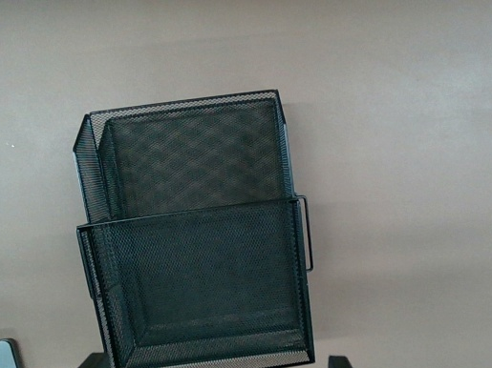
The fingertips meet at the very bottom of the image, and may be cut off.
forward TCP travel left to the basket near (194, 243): 40.0 centimeters
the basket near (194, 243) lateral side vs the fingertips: Left
